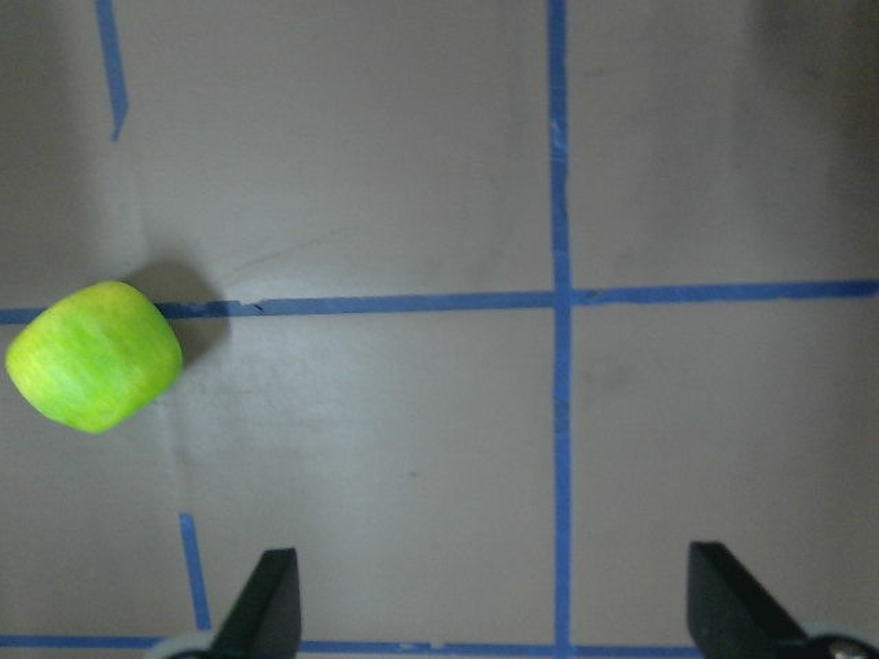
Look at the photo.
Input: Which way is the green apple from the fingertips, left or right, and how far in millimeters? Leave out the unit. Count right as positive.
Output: -187
